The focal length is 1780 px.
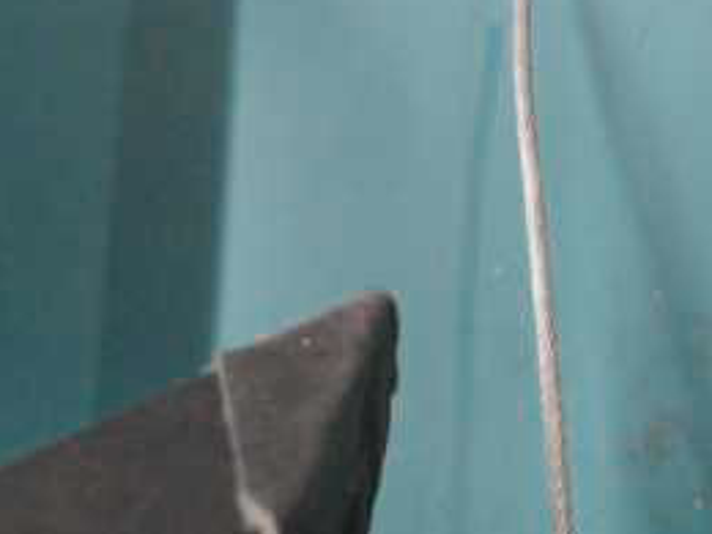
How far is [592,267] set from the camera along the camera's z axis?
0.701ft

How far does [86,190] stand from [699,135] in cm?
7.6

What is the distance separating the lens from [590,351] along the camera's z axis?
0.691 feet

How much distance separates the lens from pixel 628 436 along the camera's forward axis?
20.8 cm

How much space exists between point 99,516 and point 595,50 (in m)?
0.14

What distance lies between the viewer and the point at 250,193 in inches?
8.62

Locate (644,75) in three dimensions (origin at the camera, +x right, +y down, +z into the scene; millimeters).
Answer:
(36, -24, 220)

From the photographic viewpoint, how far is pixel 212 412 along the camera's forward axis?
11.0cm

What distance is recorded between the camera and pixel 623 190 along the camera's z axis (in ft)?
0.71

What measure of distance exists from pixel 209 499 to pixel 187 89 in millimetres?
135

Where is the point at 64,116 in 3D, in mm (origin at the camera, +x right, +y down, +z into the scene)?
(-36, -19, 223)

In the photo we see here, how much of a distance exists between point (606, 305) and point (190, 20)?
6.4 cm

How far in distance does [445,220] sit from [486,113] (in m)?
0.01

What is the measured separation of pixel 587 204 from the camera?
216 millimetres

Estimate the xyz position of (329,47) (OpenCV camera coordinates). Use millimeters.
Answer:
(-3, -27, 224)

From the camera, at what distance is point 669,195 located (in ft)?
0.71

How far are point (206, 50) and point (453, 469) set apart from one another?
0.06 meters

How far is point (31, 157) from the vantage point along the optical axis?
22.2 cm
